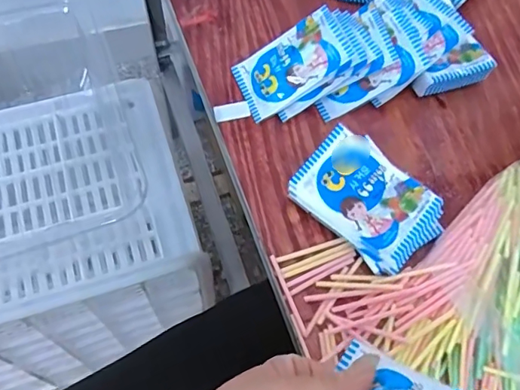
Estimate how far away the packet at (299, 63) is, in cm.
45.1
